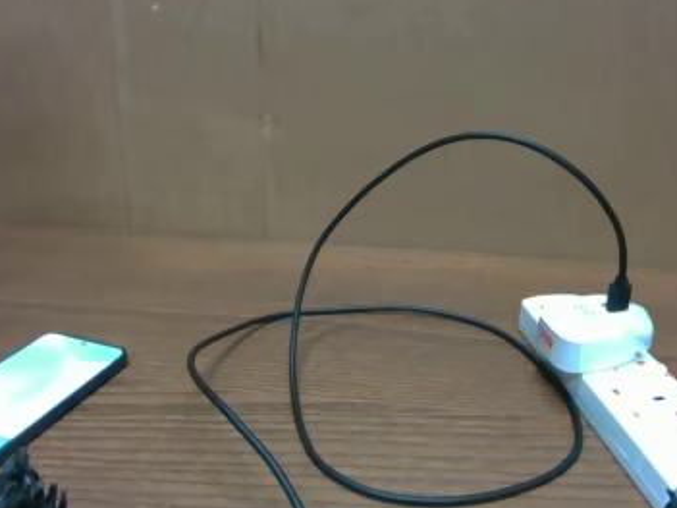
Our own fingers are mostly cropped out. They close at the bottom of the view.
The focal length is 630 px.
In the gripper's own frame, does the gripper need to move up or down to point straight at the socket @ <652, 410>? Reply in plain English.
In the end effector's frame, the vertical direction toward the socket @ <652, 410> is down.
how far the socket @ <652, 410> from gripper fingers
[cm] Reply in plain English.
Measured at the fingertips, my distance to the socket @ <652, 410> is 32.1 cm.
